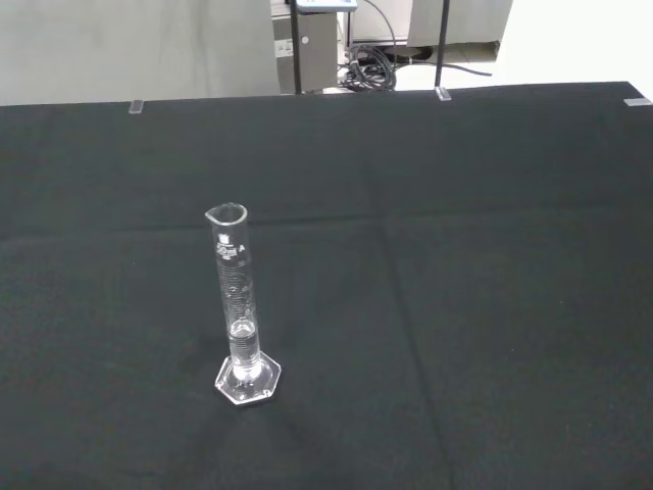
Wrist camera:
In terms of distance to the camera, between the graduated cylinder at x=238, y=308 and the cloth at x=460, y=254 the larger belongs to the cloth.
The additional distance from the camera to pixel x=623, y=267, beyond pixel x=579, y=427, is 16.1 cm.
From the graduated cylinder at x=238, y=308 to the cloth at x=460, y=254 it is 31.5 cm.
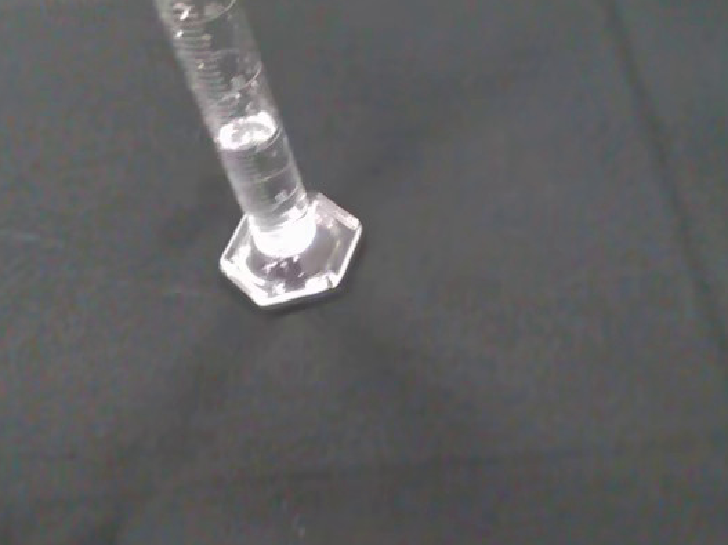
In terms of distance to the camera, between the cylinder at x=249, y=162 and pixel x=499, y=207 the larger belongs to pixel x=499, y=207.
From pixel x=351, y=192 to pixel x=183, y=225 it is 8.0 cm.
